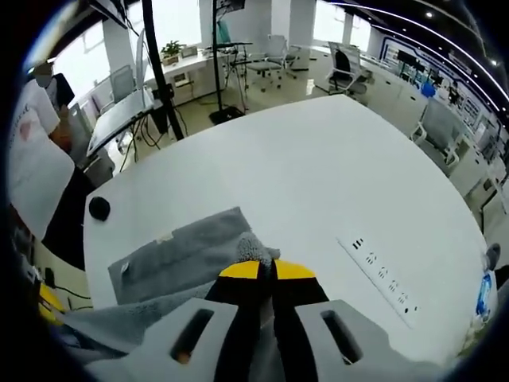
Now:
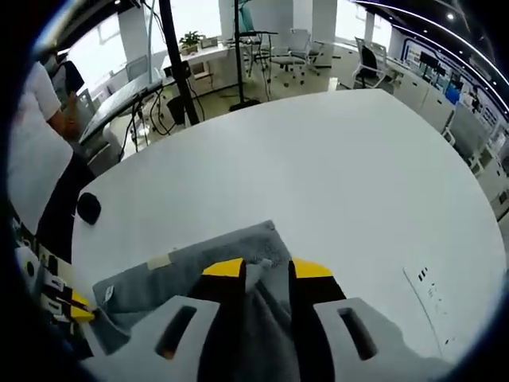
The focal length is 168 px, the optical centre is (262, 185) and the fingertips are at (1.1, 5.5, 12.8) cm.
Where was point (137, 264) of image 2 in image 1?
[148, 242]
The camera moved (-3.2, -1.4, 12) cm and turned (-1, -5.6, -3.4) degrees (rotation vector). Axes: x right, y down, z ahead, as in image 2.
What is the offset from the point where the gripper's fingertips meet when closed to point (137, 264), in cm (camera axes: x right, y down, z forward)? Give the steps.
Match in image 1: (148, 242)
Lens distortion: too large to triangulate
Depth by eye ≈ 17.1 cm
Right of the camera ≈ -18.1 cm
Down from the camera ≈ 11.4 cm
Offset = (right, down, depth) - fingertips = (-18.1, 11.4, 17.1) - (1.1, 5.5, 12.8) = (-19.2, 5.9, 4.3) cm
Between the fingers? no
